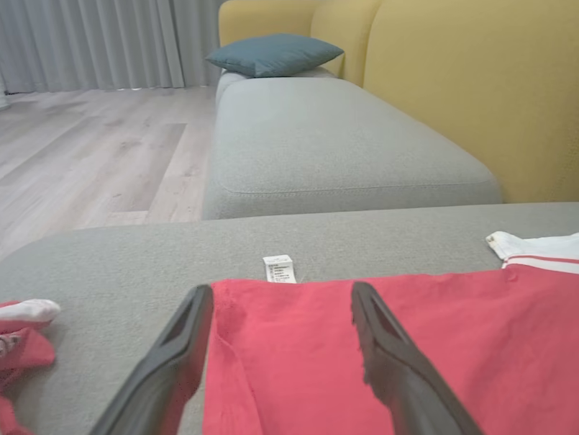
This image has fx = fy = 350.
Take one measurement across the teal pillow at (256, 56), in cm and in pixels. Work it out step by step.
Actual size ≈ 65.8 cm
Endpoints: (206, 59), (343, 51)
Size in the image = √((343 − 206)² + (59 − 51)²) = 137 px
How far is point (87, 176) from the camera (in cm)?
153.2
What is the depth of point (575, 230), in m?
0.395
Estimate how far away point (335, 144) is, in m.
0.701
